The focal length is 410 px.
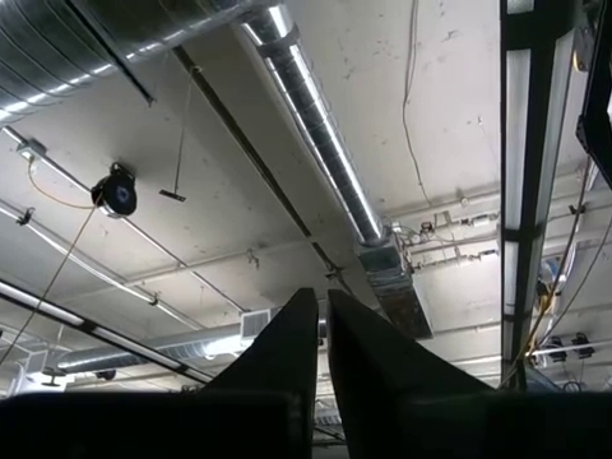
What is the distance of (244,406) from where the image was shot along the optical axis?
0.118ft

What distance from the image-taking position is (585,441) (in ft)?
0.123

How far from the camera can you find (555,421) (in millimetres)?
37

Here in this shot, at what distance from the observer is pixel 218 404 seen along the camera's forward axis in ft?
0.119

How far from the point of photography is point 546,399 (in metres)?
0.036
